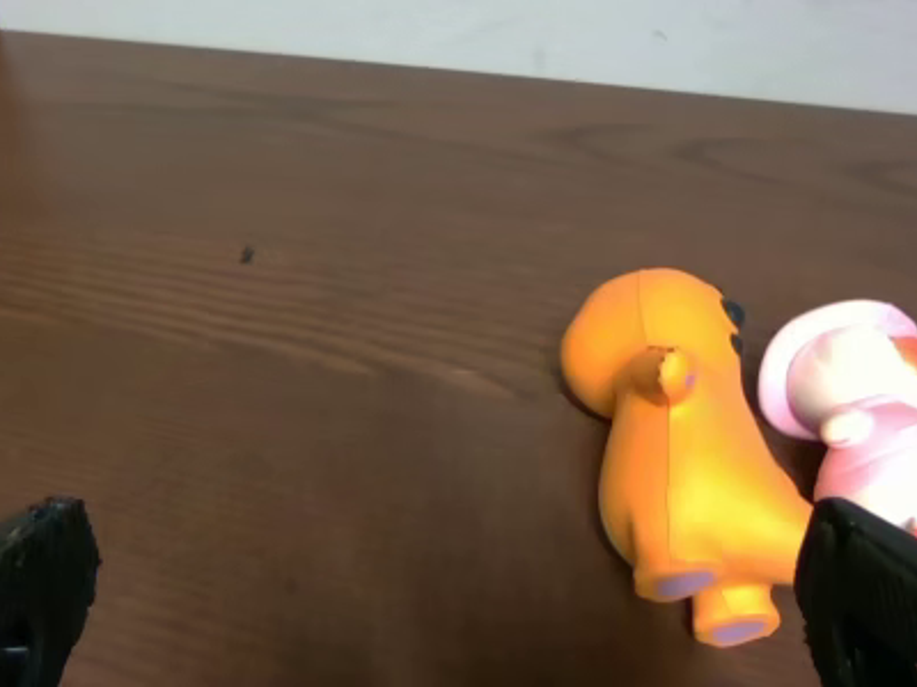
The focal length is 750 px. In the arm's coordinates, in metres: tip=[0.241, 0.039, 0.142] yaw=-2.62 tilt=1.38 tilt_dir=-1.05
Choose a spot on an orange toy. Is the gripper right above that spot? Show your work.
Orange toy: pixel (707, 511)
Spot straight below the gripper: below the image
Offset right in the image ≈ 0.085 m
Offset up in the image ≈ 0.080 m
Image right, in the arm's axes = (cos(yaw), sin(yaw)) = (cos(-2.62), sin(-2.62)) = (-0.867, -0.498)
Image up, in the arm's axes = (-sin(yaw), cos(yaw)) = (0.498, -0.867)
Move = offset right × image right + offset up × image up = 0.085 × (-0.867, -0.498) + 0.080 × (0.498, -0.867) = (-0.034, -0.112) m
Goal = tip + move = (0.241, 0.039) + (-0.034, -0.112) = (0.207, -0.073) m
Distance to move = √((-0.034)² + (-0.112)²) = 0.117 m
Lined up (within 0.02 m)? 0.117 ≥ 0.02, so no
